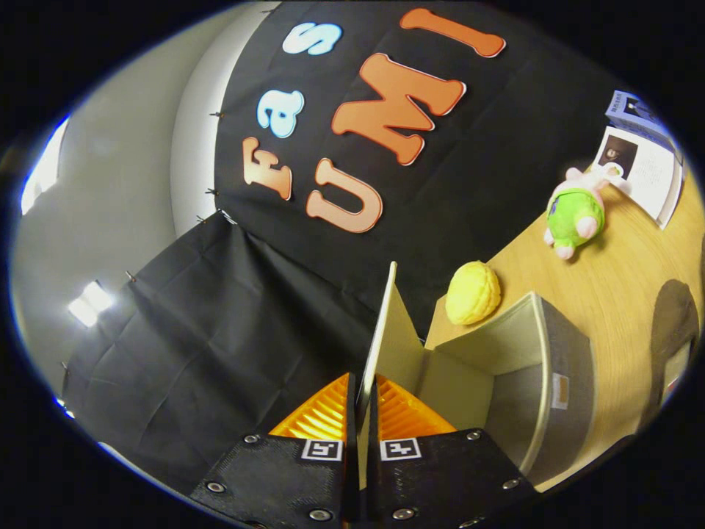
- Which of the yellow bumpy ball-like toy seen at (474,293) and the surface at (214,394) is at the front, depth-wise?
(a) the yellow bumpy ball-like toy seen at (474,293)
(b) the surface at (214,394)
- (a) the yellow bumpy ball-like toy seen at (474,293)
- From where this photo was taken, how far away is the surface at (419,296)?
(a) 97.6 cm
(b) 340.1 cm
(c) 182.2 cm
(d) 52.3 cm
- (a) 97.6 cm
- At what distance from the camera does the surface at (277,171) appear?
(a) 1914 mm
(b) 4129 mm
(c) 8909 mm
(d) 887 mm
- (d) 887 mm
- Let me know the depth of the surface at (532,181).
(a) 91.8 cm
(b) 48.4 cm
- (b) 48.4 cm
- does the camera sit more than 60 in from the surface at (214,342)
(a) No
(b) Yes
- (a) No
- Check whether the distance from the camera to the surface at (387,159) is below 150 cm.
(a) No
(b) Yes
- (b) Yes
